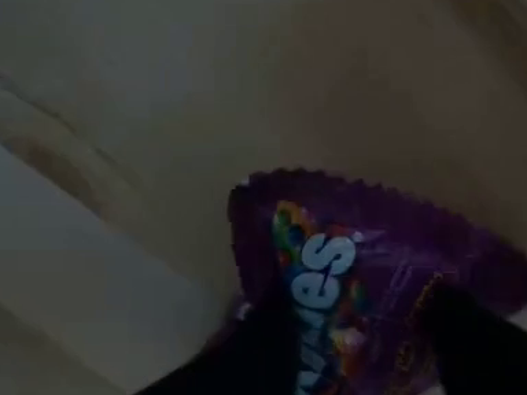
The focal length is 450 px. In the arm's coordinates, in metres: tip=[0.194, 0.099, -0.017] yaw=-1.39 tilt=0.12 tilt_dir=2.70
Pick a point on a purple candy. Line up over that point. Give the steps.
Purple candy: at (358, 290)
Where the gripper would land: (370, 306)
Error right in the picture ≈ -0.004 m
Error up in the picture ≈ 0.013 m
Picture right, in the arm's axes = (cos(yaw), sin(yaw)) = (cos(-1.39), sin(-1.39)) = (0.180, -0.984)
Picture up, in the arm's axes = (-sin(yaw), cos(yaw)) = (0.984, 0.180)
Move = error right · picture right + error up · picture up = -0.004 · (0.180, -0.984) + 0.013 · (0.984, 0.180) = (0.012, 0.006) m
Target = tip + move = (0.194, 0.099) + (0.012, 0.006) = (0.206, 0.105) m
Distance to move = √(0.012² + 0.006²) = 0.013 m
Lined up before the move (within 0.02 m)? 0.013 < 0.02, so yes
